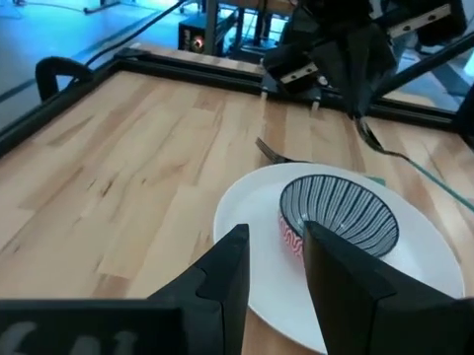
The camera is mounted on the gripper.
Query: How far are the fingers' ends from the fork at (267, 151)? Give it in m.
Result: approximately 0.388 metres
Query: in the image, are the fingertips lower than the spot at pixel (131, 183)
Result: yes
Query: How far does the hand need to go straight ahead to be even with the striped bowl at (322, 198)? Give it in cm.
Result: approximately 24.5 centimetres
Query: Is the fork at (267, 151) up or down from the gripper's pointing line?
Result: down
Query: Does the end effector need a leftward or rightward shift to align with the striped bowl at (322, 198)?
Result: right
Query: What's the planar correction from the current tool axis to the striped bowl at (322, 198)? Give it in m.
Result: right: 0.078 metres; down: 0.089 metres
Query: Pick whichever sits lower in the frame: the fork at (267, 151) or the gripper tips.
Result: the gripper tips
